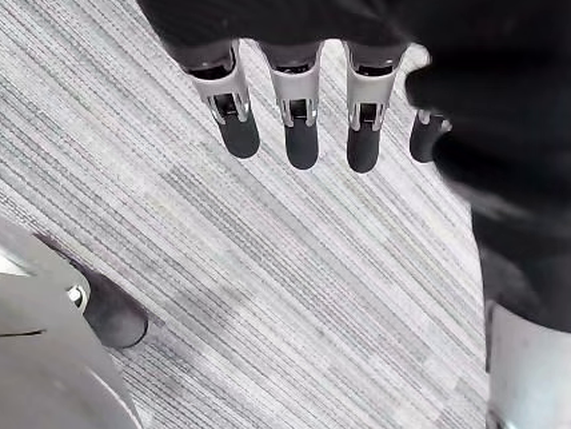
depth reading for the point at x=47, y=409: 17.0cm.
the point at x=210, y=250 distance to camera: 62.2cm.
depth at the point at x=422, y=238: 70.4cm.
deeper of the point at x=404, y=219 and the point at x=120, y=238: The point at x=404, y=219.
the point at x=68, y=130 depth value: 60.6cm.
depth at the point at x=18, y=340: 20.6cm.
